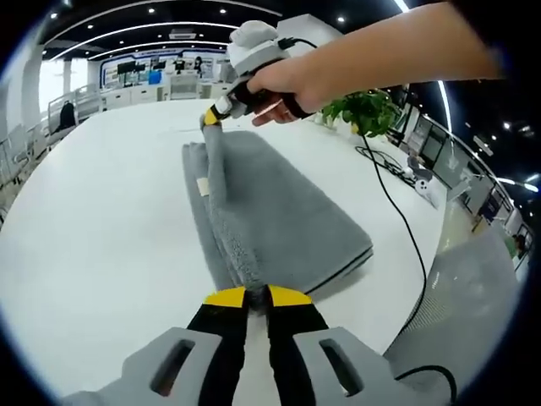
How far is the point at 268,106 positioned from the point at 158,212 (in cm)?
21.0

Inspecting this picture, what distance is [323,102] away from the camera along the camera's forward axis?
0.17 meters

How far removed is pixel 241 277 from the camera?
119 mm

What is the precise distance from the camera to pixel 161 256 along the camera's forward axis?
151 mm

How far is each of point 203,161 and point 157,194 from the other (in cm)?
10.3

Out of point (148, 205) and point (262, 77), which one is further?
point (148, 205)

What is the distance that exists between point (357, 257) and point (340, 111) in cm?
71.3

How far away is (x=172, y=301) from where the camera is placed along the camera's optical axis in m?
0.12

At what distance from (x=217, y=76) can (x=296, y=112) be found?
12.005ft

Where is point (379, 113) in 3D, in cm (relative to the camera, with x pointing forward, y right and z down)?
(56.6, 48.2, -38.9)

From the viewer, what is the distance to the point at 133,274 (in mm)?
127

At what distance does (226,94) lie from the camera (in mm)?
211

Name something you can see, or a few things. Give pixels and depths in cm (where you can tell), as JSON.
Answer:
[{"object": "potted green plant", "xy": [369, 111], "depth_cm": 57.1}, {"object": "black cable", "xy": [409, 230]}, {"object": "white worktop", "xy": [101, 228]}]

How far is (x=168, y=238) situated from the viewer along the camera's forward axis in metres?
0.17

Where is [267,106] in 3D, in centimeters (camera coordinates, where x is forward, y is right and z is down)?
(23.7, 0.4, -14.7)

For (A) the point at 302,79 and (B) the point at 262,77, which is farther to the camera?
(B) the point at 262,77

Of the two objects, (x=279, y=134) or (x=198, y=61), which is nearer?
(x=279, y=134)

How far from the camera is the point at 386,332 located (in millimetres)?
123
